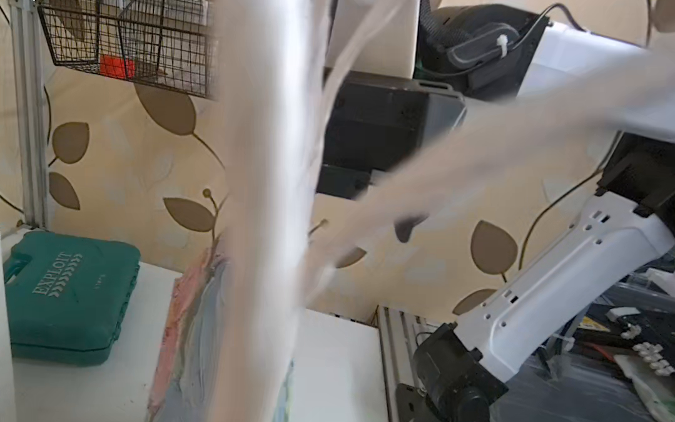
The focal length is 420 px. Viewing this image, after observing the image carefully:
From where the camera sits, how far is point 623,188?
1.520ft

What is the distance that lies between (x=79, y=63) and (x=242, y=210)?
0.715m

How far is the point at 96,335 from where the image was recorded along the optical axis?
46.0cm

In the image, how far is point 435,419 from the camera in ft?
1.624

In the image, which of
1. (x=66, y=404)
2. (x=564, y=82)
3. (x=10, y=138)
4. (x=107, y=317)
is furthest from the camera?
(x=10, y=138)

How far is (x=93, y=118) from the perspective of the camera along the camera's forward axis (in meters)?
0.735

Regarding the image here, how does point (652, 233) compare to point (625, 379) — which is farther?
point (625, 379)

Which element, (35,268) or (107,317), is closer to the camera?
(107,317)

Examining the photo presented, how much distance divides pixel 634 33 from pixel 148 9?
694mm

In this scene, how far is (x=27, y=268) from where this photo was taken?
51.6cm

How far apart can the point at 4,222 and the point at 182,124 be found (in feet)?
1.282

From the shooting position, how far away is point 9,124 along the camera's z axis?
671 millimetres

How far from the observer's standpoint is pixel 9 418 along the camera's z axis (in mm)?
265

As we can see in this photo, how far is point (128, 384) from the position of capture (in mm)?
465

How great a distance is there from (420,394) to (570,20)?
529 millimetres

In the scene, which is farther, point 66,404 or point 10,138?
point 10,138

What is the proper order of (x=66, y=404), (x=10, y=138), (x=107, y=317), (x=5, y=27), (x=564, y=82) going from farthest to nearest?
(x=10, y=138) > (x=5, y=27) > (x=107, y=317) > (x=66, y=404) > (x=564, y=82)

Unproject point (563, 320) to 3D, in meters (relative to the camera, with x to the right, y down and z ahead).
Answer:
(0.220, 0.107, 0.476)

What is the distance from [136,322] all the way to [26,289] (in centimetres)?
15.7

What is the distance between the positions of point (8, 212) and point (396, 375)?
2.479 ft

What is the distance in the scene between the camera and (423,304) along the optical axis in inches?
32.91

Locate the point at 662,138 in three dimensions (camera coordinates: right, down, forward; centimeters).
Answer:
(25.7, -5.1, 42.2)

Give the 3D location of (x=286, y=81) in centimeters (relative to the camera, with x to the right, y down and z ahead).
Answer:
(-0.8, -1.8, 6.4)
